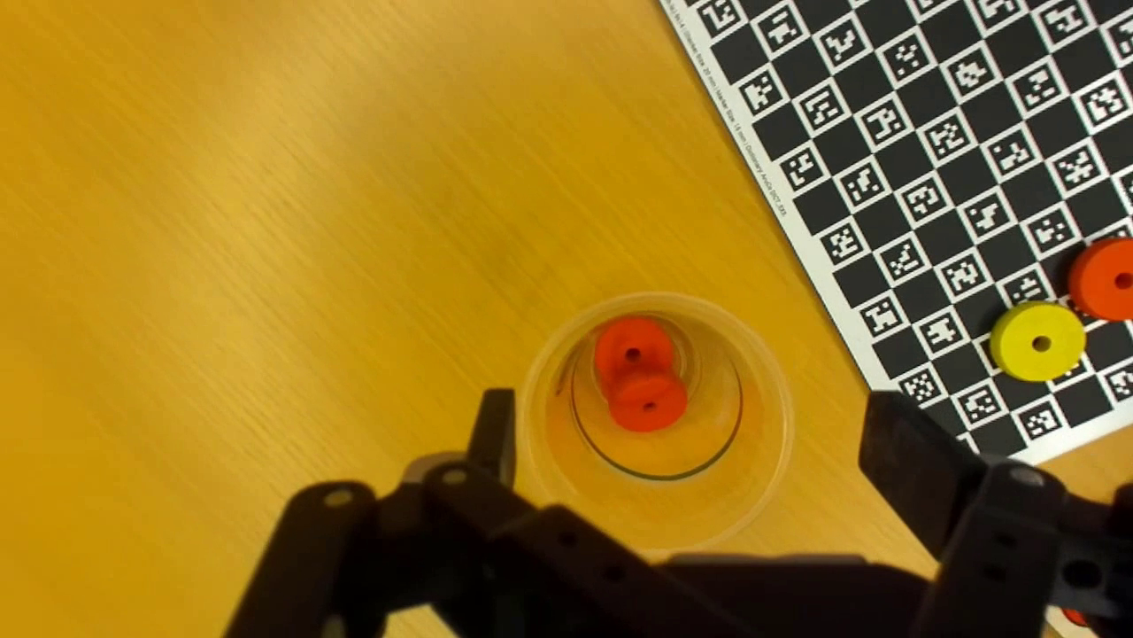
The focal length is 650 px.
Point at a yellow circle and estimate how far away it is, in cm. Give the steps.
Position in the image: (1036, 333)
Edges: (1038, 301), (1038, 381)
Size in pixels = 381 - 301 = 80 px
Actual size ≈ 3.7 cm
Distance from the camera = focal length · actual size / size in pixels = 650 · 3.7 / 80 = 30.1 cm
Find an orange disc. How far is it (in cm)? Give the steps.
Position in the image: (1103, 264)
Edges: (1101, 241), (1101, 318)
Size in pixels = 318 - 241 = 77 px
Actual size ≈ 3.4 cm
Distance from the camera = focal length · actual size / size in pixels = 650 · 3.4 / 77 = 28.7 cm
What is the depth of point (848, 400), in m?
0.323
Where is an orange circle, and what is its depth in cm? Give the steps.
Position in the image: (635, 344)
Edges: (595, 366), (666, 333)
Size in pixels = √((666 - 595)² + (366 - 333)²) = 78 px
Actual size ≈ 3.7 cm
Distance from the camera = focal length · actual size / size in pixels = 650 · 3.7 / 78 = 30.8 cm
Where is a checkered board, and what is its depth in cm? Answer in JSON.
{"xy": [926, 113], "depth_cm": 29.2}
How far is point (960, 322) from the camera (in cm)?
30.5
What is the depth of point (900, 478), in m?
0.141
